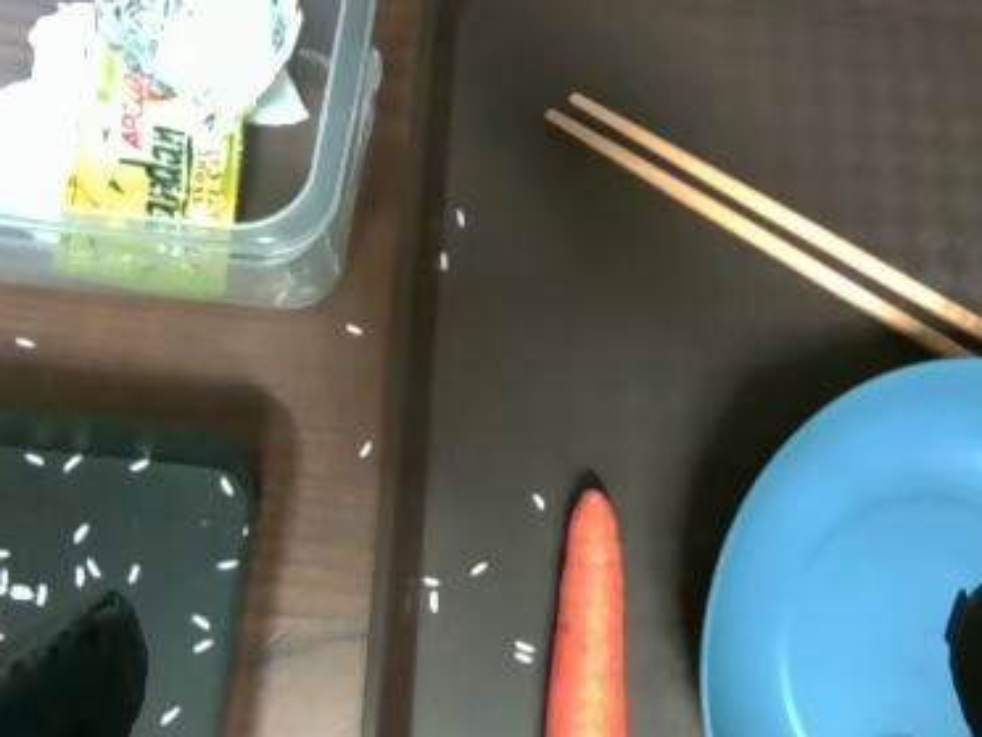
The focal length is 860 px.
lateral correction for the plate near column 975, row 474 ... Right 156 millimetres
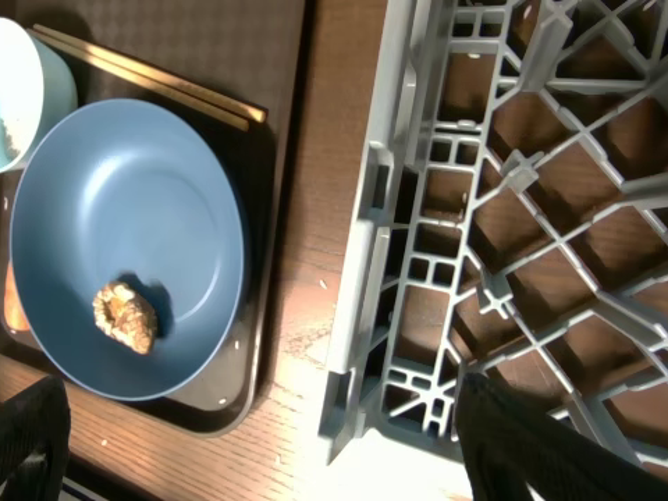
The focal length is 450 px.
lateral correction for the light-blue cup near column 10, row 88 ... Left 230 millimetres
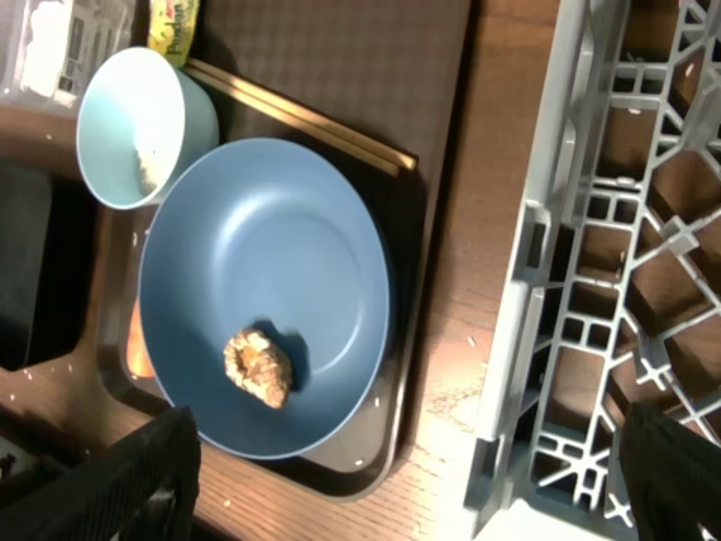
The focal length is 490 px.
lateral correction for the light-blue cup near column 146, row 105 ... Left 224 millimetres
